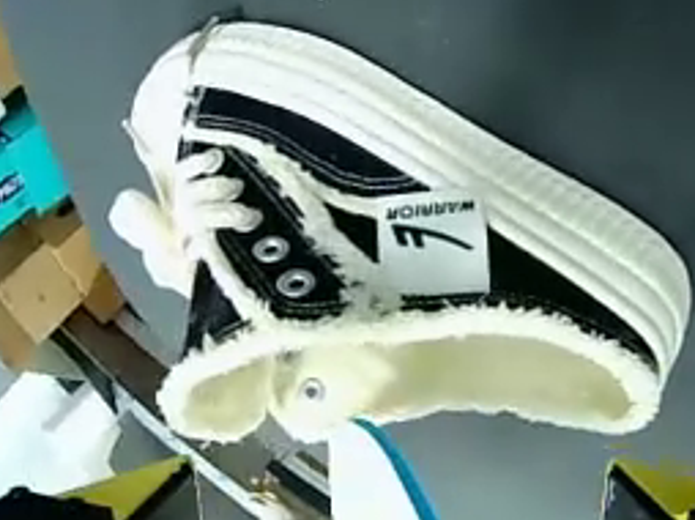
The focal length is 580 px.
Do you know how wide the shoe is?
130 mm
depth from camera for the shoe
177 mm
